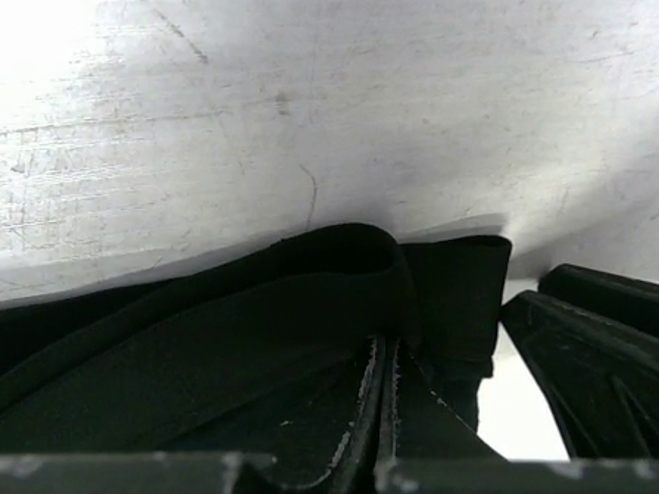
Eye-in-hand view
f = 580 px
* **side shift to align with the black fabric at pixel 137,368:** Left by 5.6 centimeters
